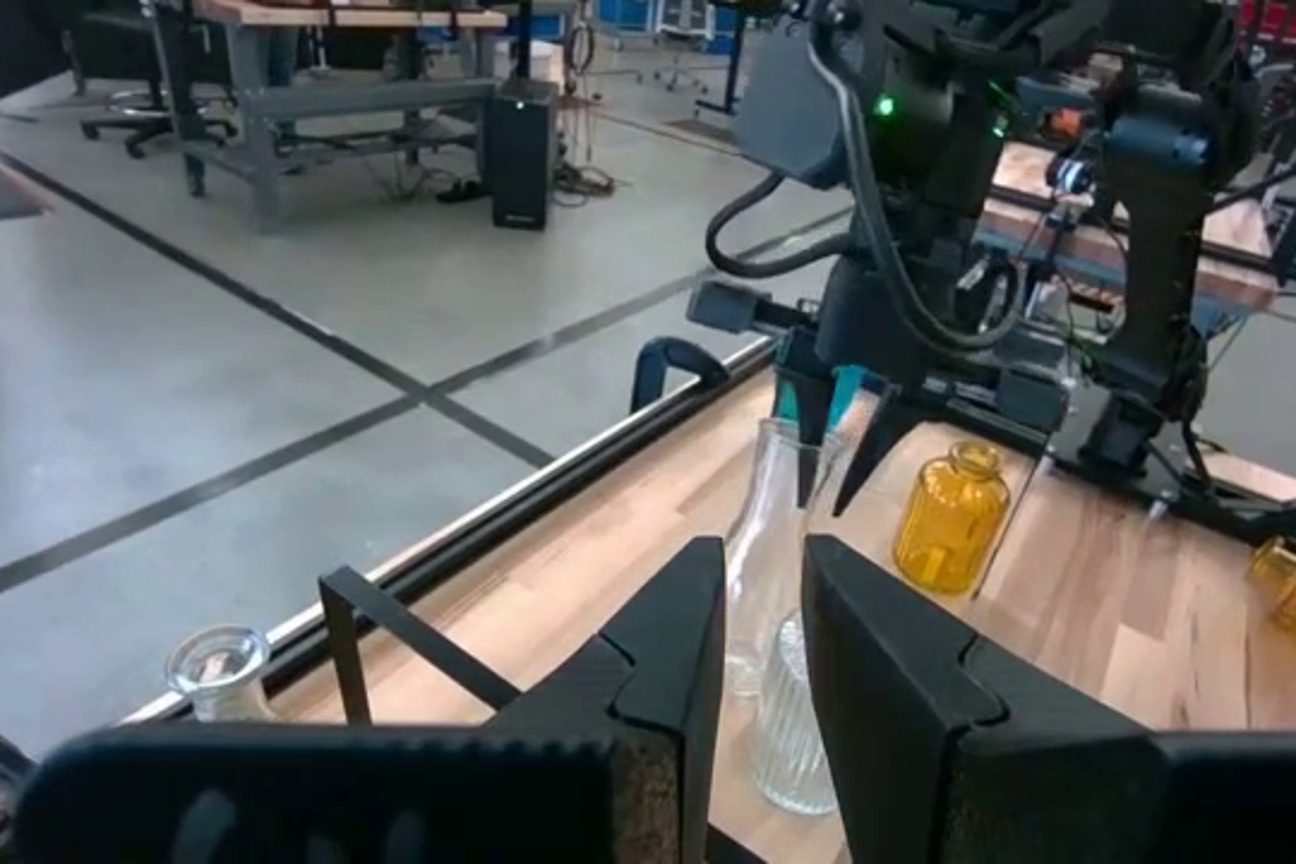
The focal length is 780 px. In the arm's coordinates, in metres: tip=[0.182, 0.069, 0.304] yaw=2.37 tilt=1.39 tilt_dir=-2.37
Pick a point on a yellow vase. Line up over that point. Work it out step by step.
Yellow vase: at (961, 500)
Where the gripper would land: below the picture
Offset right in the picture ~ 0.184 m
Offset up in the picture ~ 0.327 m
Picture right, in the arm's axes = (cos(yaw), sin(yaw)) = (cos(2.37), sin(2.37)) = (-0.717, 0.697)
Picture up, in the arm's axes = (-sin(yaw), cos(yaw)) = (-0.697, -0.717)
Move = offset right * picture right + offset up * picture up = 0.184 * (-0.717, 0.697) + 0.327 * (-0.697, -0.717) = (-0.360, -0.106) m
Goal = tip + move = (0.182, 0.069) + (-0.360, -0.106) = (-0.178, -0.037) m
Distance to move = sqrt((-0.360)**2 + (-0.106)**2) = 0.375 m
Lined up already (within 0.02 m)? 0.375 >= 0.02, so no
